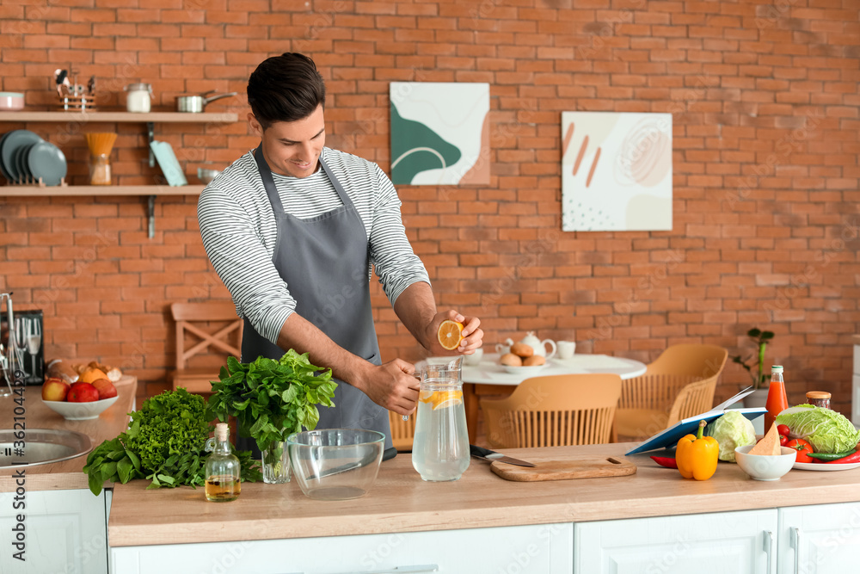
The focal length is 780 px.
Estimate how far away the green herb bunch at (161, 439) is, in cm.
149.2
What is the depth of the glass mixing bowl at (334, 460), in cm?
140.1
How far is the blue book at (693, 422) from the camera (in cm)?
170.6
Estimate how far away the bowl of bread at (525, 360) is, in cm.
376.0
